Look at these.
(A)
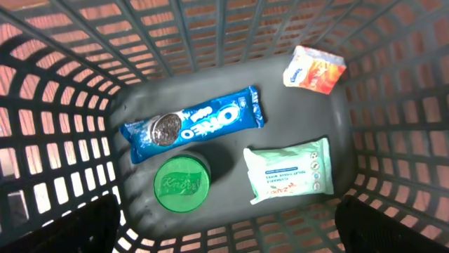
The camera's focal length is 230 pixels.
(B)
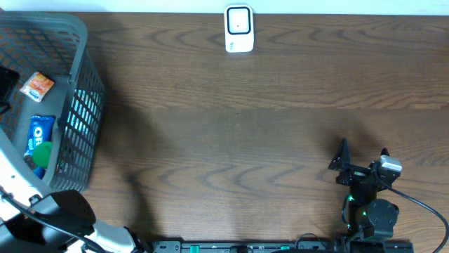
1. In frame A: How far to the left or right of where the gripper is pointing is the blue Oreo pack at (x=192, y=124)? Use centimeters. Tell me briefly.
Probably 4.7 centimeters left.
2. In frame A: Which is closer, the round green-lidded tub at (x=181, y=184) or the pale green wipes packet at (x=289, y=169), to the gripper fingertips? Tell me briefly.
Closer one's the round green-lidded tub.
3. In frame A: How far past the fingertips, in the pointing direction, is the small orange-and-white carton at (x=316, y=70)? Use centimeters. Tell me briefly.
The small orange-and-white carton at (x=316, y=70): 25.8 centimeters.
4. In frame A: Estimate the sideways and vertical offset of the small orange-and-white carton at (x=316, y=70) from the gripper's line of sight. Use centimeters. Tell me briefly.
Approximately 12.9 centimeters right and 0.1 centimeters up.
